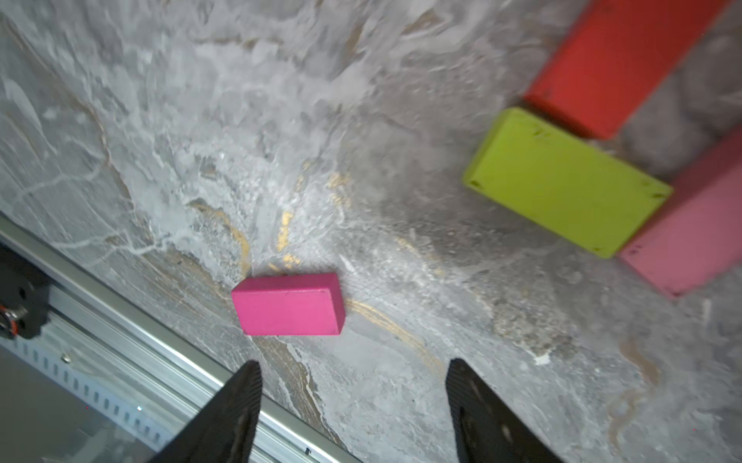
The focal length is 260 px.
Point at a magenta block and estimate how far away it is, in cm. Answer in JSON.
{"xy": [287, 304], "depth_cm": 13.8}
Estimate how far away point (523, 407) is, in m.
0.147
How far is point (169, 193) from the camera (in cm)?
15.0
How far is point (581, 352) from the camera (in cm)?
13.0
